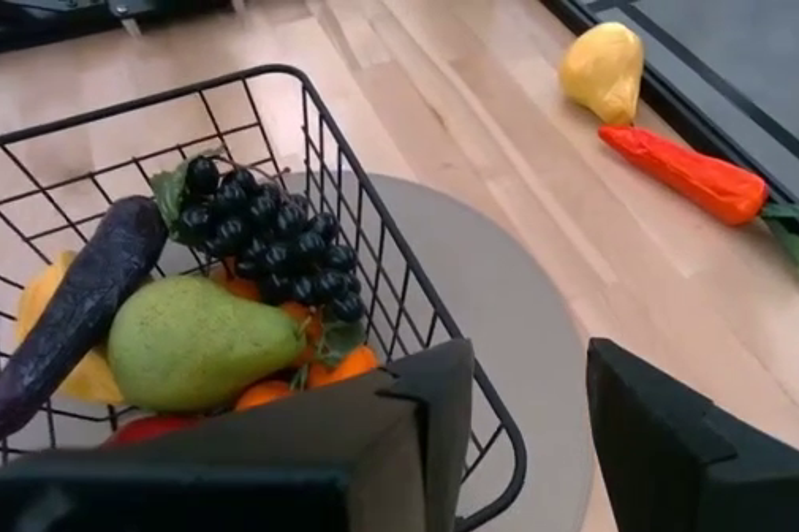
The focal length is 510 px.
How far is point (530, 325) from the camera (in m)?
0.372
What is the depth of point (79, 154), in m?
0.438
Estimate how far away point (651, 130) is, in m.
0.485
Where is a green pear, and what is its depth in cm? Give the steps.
Pixel: (198, 341)
Opposite edges: (206, 279), (206, 409)
Size in the image = 409 − 279 = 130 px
Actual size ≈ 7.1 cm
Depth = focal length × actual size ÷ size in the image = 510 × 7.1 ÷ 130 = 27.9 cm
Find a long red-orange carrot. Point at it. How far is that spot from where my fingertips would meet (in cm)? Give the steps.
Where the fingertips would meet: at (518, 372), depth ≈ 10.9 cm
Long red-orange carrot: at (722, 187), depth ≈ 41.8 cm
Forward = object depth − fingertip depth = 41.8 − 10.9 = 30.9 cm
Right of the fingertips ≈ 19.8 cm
Down from the fingertips ≈ -9.9 cm
Straight-line distance = √(forward² + right² + down²) = √(30.9² + 19.8² + (-9.9)²) = 38.0 cm
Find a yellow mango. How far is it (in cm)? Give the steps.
Pixel: (603, 60)
Opposite edges: (561, 65), (639, 77)
Size in the image = √((639 − 561)² + (77 − 65)²) = 79 px
Actual size ≈ 7.2 cm
Depth = focal length × actual size ÷ size in the image = 510 × 7.2 ÷ 79 = 46.5 cm
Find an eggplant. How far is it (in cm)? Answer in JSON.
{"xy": [117, 258], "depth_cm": 28.1}
